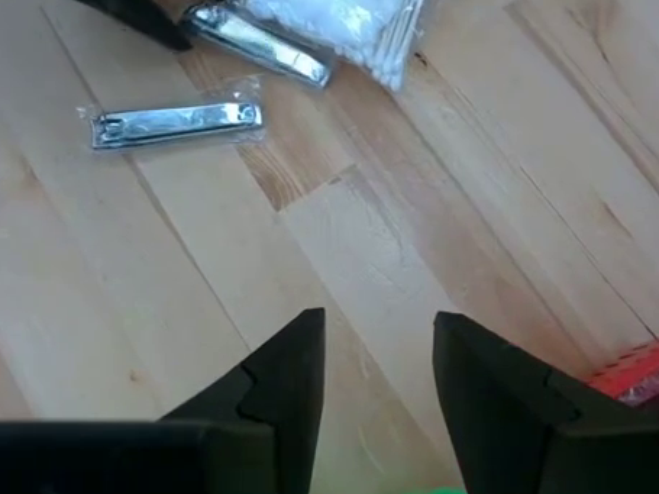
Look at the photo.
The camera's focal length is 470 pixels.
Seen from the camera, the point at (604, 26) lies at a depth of 23.7 centimetres.
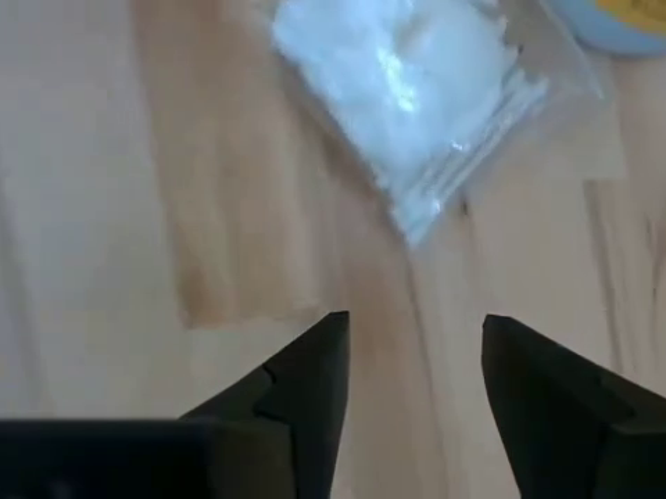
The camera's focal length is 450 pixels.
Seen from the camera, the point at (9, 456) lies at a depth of 3.8 centimetres.
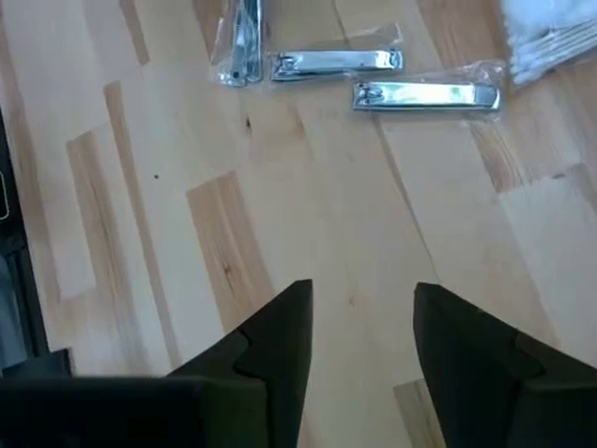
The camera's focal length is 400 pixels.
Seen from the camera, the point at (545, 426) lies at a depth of 5.0 centimetres.
